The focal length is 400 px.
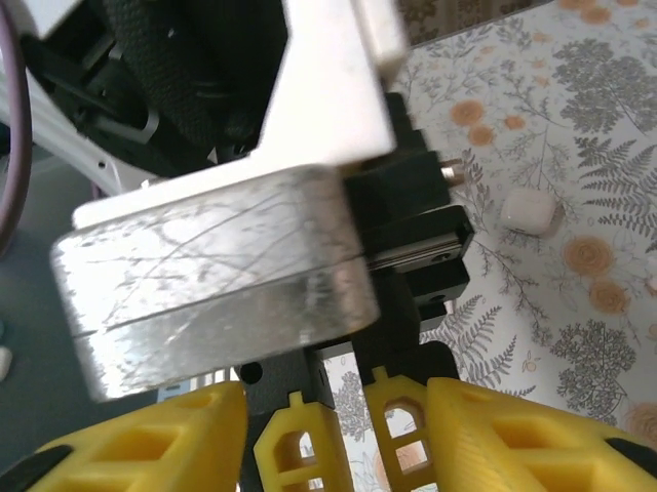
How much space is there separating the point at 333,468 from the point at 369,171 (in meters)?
0.080

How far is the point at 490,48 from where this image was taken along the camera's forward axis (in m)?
0.516

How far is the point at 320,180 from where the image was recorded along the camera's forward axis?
51 mm

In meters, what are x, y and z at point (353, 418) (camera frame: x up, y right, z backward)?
(-0.156, 0.020, -0.360)

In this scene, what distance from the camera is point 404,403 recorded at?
0.346 feet

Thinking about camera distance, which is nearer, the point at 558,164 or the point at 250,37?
the point at 250,37

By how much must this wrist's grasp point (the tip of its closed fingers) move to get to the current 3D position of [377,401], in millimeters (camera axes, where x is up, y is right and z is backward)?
(-5, 11, -10)

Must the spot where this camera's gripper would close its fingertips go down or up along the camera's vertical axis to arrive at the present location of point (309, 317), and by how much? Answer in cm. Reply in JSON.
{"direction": "up", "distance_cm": 2.7}

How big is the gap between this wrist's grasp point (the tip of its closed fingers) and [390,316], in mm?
26

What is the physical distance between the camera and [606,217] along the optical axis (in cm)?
37.4

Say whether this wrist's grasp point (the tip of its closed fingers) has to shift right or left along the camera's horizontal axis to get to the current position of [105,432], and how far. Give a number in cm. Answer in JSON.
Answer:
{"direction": "left", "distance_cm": 4.0}

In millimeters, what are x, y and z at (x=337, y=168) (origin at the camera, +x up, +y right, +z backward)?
(12, 1, -61)

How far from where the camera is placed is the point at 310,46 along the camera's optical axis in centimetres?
6.1

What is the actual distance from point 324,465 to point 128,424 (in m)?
0.052

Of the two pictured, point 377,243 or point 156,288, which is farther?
point 377,243

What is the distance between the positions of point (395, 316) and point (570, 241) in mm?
339

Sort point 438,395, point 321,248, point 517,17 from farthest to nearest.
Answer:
point 517,17 → point 438,395 → point 321,248

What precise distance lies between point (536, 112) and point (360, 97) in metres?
0.469

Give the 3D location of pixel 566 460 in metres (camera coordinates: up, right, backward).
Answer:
(-0.032, 0.034, -0.058)

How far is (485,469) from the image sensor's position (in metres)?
0.061

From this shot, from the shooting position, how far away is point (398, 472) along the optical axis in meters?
0.103

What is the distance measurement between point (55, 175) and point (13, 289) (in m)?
0.157

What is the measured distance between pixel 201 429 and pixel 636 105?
0.521 metres

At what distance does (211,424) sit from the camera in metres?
0.071

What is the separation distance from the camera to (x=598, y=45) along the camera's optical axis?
18.33 inches

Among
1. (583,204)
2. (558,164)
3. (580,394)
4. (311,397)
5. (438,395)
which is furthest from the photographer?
(558,164)

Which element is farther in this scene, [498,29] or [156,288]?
[498,29]
